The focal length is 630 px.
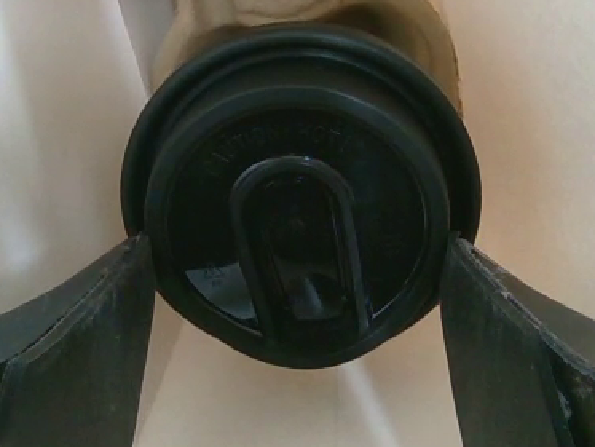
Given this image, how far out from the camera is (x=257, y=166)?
0.136 meters

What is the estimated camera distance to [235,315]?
0.504 ft

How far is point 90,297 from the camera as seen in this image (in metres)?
0.107

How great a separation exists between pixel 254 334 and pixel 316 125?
53 mm

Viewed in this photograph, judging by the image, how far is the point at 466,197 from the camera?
146mm

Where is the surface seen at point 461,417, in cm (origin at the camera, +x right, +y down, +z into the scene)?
(3.4, 4.0, 13.2)

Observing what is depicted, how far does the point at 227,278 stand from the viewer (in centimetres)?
15.0

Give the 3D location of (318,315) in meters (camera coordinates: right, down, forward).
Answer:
(0.005, 0.022, 0.153)

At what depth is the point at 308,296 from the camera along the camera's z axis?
15.1 cm

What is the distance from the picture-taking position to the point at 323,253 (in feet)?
0.481

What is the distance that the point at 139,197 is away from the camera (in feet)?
0.491

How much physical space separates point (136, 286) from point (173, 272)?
1.8cm

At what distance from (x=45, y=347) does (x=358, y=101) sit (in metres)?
0.076

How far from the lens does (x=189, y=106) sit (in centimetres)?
13.9

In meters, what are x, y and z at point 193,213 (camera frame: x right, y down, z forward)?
(-0.024, -0.003, 0.143)

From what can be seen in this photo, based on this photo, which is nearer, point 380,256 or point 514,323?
point 514,323

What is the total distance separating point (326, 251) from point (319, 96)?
0.037m

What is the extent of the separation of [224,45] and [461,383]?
0.088 meters
